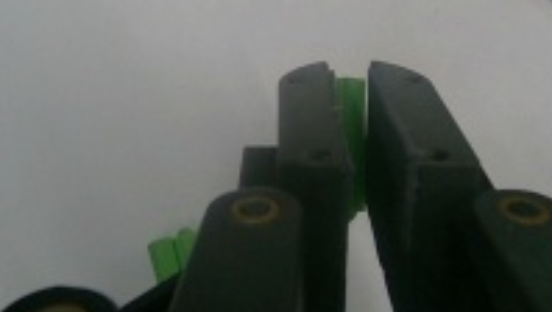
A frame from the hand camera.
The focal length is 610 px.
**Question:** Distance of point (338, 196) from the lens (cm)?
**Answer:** 7.6

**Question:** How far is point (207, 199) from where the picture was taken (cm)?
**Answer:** 16.4

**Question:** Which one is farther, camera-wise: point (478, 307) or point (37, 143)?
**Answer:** point (37, 143)

